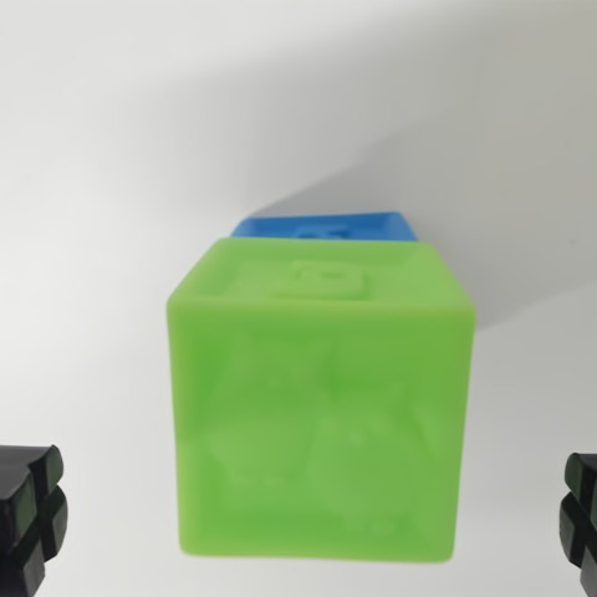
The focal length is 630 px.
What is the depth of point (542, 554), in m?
0.247
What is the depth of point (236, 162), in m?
0.203
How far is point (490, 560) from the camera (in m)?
0.248
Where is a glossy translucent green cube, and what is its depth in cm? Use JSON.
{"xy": [321, 351], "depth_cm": 11.4}
